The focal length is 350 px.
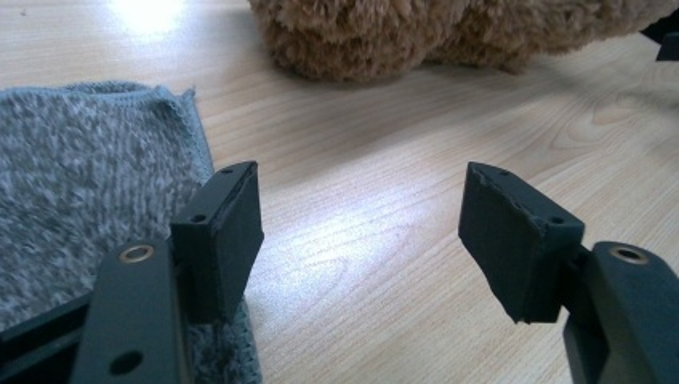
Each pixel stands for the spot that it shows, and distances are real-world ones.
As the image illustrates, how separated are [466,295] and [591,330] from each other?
0.089 m

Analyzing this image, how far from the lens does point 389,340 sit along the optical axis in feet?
0.439

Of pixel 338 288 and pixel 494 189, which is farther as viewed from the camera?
pixel 338 288

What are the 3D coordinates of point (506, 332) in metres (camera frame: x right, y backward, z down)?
(0.071, -0.147, 0.060)

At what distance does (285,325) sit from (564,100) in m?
0.288

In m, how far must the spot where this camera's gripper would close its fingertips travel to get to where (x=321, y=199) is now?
0.060

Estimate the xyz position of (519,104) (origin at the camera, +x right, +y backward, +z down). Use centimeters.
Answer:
(13.7, -26.3, -6.7)

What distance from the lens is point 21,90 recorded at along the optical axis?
0.482 feet

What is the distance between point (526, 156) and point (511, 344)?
0.423 ft

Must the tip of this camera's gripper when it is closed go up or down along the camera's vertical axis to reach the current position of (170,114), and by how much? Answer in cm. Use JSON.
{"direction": "up", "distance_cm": 3.2}

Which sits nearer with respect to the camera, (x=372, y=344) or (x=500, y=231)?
(x=500, y=231)

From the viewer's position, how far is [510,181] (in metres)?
0.092

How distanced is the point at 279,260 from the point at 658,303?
0.116 metres

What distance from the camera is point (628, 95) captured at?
1.055ft

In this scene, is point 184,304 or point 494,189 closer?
point 184,304

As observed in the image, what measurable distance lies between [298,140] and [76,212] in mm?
101

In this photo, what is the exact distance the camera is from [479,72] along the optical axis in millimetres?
277

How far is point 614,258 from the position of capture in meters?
0.066

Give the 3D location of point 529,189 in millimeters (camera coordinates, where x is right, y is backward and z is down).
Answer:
(48, -88, -1)

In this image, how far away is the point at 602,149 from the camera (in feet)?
0.832

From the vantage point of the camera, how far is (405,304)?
144 mm

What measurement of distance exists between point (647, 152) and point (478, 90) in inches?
5.57

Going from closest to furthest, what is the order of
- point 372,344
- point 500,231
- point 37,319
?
point 37,319 < point 500,231 < point 372,344

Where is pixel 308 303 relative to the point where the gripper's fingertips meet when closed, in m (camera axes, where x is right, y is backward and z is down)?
(-0.017, -0.027, 0.048)

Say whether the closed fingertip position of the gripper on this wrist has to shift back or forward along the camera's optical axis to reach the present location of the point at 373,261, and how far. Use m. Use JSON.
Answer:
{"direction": "forward", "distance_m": 0.045}

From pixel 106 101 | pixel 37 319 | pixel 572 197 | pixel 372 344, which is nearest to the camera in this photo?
pixel 37 319

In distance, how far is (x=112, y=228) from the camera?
122 mm
